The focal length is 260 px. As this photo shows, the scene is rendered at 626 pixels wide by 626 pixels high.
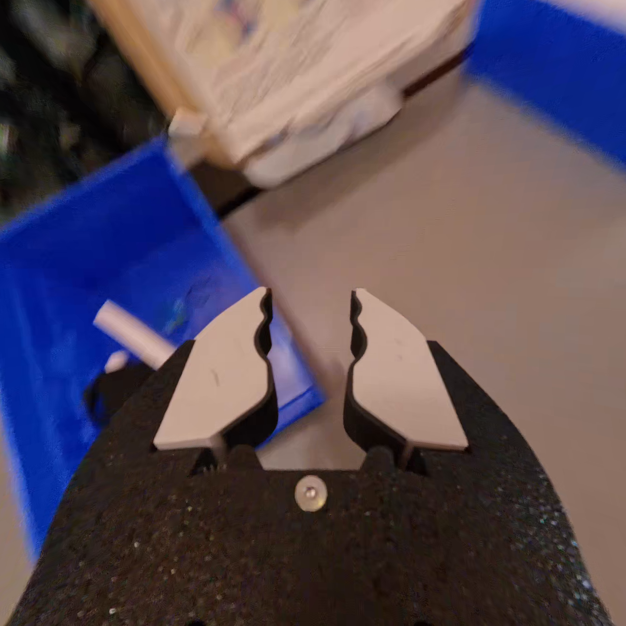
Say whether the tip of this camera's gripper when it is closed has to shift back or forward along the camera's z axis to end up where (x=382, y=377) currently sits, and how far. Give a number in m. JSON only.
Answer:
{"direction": "back", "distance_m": 0.065}

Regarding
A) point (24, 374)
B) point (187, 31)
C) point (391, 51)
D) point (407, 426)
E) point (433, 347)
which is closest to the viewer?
point (407, 426)

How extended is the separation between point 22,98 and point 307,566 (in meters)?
1.982

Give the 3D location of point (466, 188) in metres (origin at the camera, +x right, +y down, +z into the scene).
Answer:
(0.185, -0.150, 0.316)

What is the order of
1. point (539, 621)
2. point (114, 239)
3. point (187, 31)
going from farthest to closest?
point (114, 239) > point (187, 31) > point (539, 621)

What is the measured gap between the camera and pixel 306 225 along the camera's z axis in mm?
330

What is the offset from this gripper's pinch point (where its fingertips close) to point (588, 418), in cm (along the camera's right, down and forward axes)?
(24.7, 10.5, 9.2)

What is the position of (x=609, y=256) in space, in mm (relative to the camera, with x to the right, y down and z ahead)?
(307, -58, 271)

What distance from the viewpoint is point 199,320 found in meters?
0.308

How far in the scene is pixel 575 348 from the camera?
0.826ft

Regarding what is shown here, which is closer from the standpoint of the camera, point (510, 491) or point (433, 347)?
point (510, 491)

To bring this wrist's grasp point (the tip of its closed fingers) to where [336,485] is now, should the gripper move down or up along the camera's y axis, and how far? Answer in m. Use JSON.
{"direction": "down", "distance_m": 0.044}

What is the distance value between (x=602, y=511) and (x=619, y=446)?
2.22 inches

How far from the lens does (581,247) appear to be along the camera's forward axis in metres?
0.278

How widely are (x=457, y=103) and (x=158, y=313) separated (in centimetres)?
47.8

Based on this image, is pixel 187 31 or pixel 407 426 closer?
pixel 407 426

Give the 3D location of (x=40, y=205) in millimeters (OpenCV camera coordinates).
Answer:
(-1430, -565, 1377)

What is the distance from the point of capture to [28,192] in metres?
1.419

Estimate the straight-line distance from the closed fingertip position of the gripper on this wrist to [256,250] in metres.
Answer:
0.209

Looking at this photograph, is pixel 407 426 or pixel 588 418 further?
pixel 588 418

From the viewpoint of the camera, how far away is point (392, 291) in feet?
0.957

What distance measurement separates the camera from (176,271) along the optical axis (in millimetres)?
332

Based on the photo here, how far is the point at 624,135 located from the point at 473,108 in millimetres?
160

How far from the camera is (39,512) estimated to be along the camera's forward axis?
18.2 centimetres

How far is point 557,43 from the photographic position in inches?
10.67

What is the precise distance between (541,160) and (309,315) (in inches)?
13.08

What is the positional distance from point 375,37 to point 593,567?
18.94 inches
